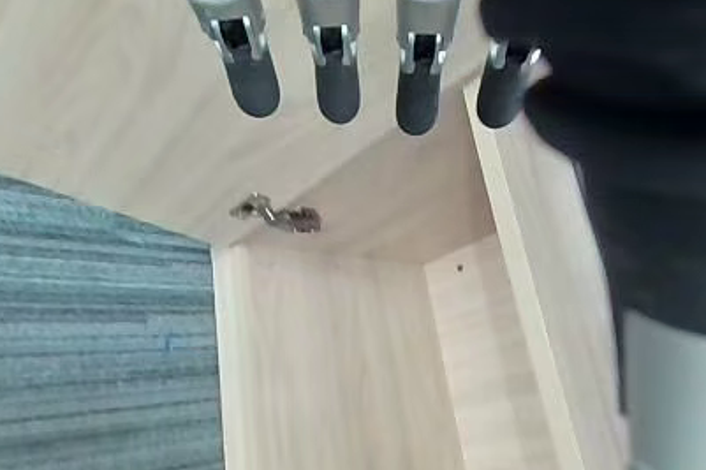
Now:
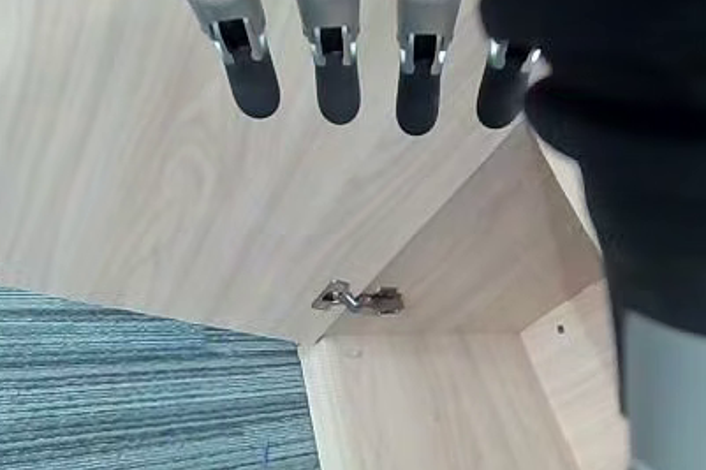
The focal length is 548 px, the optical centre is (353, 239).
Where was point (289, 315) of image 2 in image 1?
[206, 218]
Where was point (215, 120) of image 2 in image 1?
[150, 16]
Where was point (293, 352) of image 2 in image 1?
[205, 252]
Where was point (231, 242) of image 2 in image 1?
[155, 138]
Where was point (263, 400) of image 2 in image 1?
[170, 292]
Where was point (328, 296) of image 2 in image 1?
[247, 207]
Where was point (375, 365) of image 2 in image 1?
[285, 276]
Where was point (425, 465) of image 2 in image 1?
[315, 370]
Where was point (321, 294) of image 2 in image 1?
[240, 204]
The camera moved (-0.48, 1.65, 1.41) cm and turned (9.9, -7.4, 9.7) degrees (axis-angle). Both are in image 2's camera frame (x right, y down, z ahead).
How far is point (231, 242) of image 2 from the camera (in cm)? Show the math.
Same point in image 1: (155, 138)
Lens distortion: small
Corrected for the turn = (155, 138) rotated by (-9.9, 7.4, -9.7) degrees = (228, 263)
Disparity in y = 263 - 242 = 21 px
Pixels from centre = 263 - 239 = 24 px
Depth = (focal length * move down - pixels from centre * move ahead) / disparity = (548 * 1.65 - 24 * 1.41) / 21 = (904.2 - 33.84) / 21 = 870.36 / 21 = 41.4 cm
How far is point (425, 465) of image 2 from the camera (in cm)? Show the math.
Same point in image 1: (315, 370)
Lens distortion: small
Corrected for the turn = (315, 370) rotated by (-9.9, 7.4, -9.7) degrees = (418, 474)
Disparity in y = 474 - 465 = 9 px, too small to triangulate
Estimated depth ~ 52.7 cm
